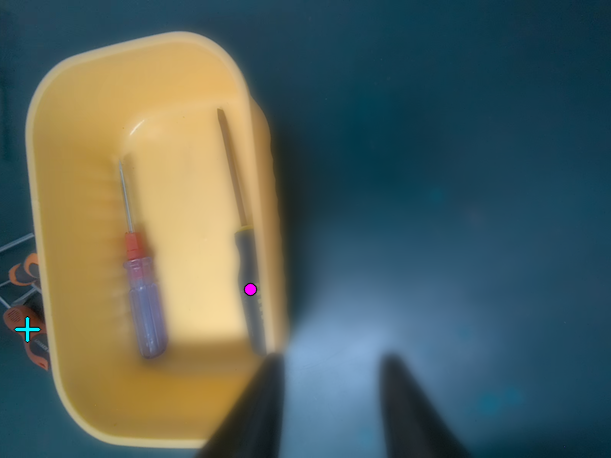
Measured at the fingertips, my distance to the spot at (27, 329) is 12.2 in.
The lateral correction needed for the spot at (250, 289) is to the left.
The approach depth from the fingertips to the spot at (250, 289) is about 3.8 in.
